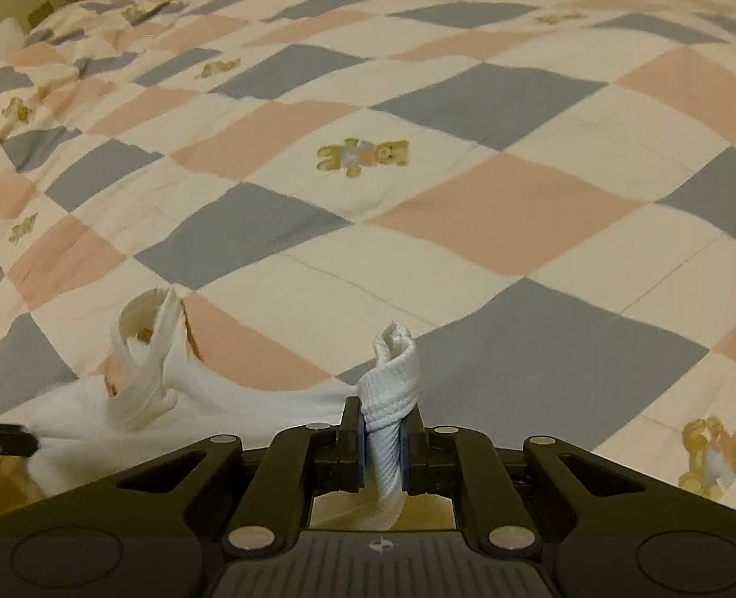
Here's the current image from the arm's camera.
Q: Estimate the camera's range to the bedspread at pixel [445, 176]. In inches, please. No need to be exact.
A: 13
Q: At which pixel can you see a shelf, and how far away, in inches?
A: not in the image
